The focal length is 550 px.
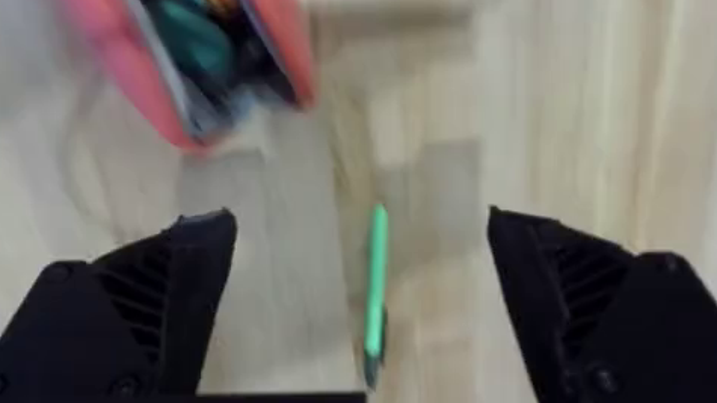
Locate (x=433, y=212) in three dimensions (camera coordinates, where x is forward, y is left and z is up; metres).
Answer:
(0.371, -0.051, -0.007)

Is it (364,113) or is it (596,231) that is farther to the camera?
(596,231)

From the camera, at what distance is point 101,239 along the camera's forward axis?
0.337 metres

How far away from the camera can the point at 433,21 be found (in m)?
0.326

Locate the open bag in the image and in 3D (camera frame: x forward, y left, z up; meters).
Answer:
(178, 17), at (0.268, 0.088, 0.090)

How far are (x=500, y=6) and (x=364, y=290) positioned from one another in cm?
20.4

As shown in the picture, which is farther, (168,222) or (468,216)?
(468,216)

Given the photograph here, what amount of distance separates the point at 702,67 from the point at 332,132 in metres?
0.254

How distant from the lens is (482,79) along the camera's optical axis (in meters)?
0.344

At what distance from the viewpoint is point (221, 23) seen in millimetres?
273

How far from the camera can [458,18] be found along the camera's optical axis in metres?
0.328

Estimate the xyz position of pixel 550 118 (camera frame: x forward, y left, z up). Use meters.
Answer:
(0.362, -0.126, 0.055)

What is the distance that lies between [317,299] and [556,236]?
0.794ft

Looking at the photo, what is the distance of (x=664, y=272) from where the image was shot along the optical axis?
13.5 centimetres

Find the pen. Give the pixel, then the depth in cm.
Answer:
(375, 289), 37.6 cm

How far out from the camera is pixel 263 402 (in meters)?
0.100

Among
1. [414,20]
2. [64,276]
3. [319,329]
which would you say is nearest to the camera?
[64,276]

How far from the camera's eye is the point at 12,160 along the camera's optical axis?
312 mm

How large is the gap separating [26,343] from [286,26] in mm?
177
